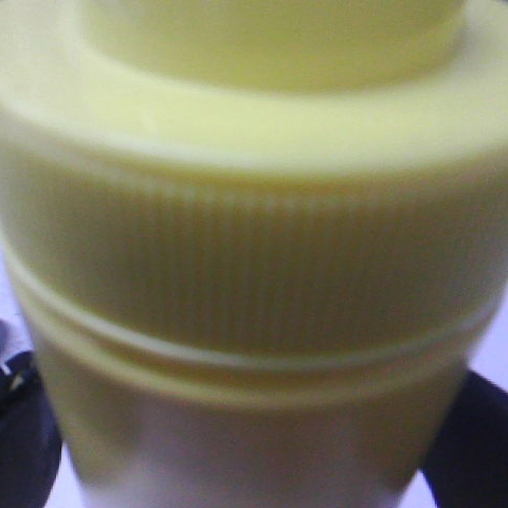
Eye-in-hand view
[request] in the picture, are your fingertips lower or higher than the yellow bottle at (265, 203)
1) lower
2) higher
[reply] 1)
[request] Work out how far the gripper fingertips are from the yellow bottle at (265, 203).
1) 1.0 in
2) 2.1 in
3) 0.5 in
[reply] 2)
